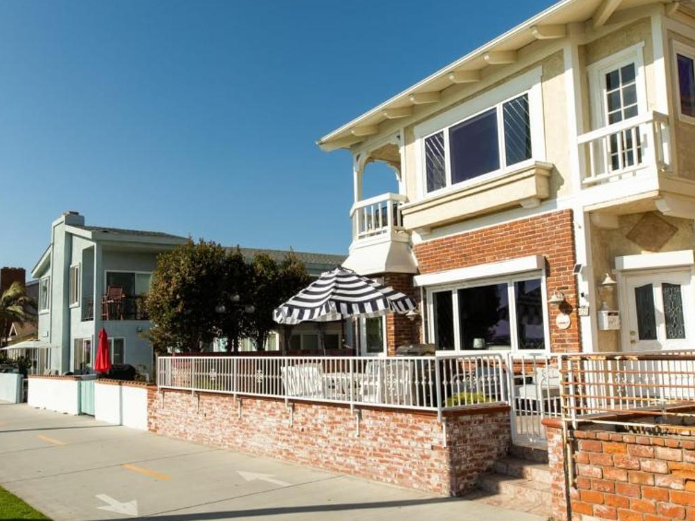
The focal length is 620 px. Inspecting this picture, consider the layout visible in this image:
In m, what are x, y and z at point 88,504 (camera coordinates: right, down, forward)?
(-3.48, 3.27, 7.99)

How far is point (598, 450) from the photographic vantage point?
22.4 feet

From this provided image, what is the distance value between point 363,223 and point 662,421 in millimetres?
8964

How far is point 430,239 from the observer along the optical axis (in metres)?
14.1

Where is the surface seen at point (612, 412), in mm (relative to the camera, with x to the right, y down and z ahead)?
(2904, 1701, 7145)

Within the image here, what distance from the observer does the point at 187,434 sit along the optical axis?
13761 mm

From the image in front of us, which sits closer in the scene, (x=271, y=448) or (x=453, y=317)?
(x=271, y=448)

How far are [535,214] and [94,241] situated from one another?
21.4 m

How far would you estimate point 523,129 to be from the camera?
41.3 ft

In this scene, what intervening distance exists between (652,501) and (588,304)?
16.0 feet

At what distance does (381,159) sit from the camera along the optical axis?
1685 centimetres

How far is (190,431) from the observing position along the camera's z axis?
1370 cm

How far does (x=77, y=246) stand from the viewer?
29.7 m

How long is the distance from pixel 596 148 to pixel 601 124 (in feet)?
1.91

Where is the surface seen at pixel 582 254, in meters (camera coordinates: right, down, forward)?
(3.96, -0.07, 11.05)

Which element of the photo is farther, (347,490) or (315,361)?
(315,361)

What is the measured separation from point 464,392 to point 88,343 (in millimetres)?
23930

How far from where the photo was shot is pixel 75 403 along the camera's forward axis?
19093 mm

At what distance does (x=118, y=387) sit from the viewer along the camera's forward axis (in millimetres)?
16828

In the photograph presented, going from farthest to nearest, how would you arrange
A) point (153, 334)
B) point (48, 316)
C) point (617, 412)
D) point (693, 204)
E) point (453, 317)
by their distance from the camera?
point (48, 316), point (153, 334), point (453, 317), point (693, 204), point (617, 412)

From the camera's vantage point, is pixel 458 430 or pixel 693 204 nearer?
pixel 458 430

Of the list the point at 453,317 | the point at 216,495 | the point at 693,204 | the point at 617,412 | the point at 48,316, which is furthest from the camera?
the point at 48,316

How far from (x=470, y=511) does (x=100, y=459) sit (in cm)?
736
